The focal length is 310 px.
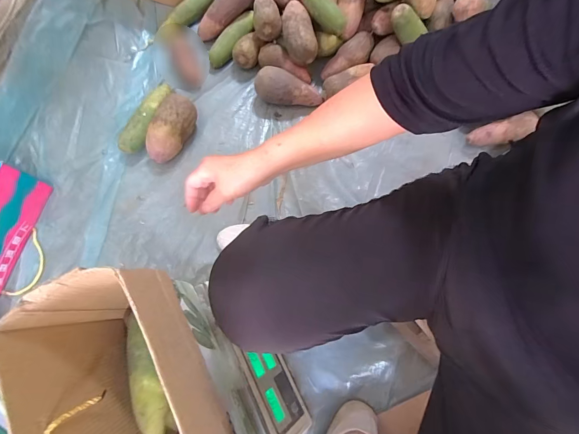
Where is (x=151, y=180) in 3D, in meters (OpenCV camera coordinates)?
(-0.339, -0.091, 0.757)

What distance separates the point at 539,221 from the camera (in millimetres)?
226

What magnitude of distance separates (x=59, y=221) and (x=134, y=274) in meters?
0.523

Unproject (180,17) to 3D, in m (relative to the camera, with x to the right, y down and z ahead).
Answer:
(-0.297, -0.544, 0.839)

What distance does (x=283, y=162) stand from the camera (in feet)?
1.226

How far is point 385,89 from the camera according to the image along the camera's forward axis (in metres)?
0.314

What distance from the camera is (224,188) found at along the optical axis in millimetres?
392

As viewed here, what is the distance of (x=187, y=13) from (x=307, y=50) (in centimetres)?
37.8

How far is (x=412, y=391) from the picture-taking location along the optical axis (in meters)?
0.651

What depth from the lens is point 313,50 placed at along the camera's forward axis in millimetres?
727

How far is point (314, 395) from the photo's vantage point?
24.83 inches

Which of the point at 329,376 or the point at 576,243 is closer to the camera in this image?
the point at 576,243

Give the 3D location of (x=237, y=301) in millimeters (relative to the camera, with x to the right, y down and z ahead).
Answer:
(-44, 71, 260)

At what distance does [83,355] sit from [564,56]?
0.570m

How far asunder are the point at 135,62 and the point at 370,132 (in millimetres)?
786

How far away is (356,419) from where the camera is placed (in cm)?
57.7

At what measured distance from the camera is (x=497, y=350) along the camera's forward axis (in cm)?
29.8

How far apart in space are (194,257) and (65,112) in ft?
1.690

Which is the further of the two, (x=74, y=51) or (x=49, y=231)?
(x=74, y=51)

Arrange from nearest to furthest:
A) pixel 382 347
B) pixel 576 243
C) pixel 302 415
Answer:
pixel 576 243
pixel 302 415
pixel 382 347

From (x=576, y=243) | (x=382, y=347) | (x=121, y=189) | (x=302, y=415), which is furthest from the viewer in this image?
(x=121, y=189)

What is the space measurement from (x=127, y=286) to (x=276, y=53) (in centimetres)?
67.4

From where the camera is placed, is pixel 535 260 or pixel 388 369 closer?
pixel 535 260
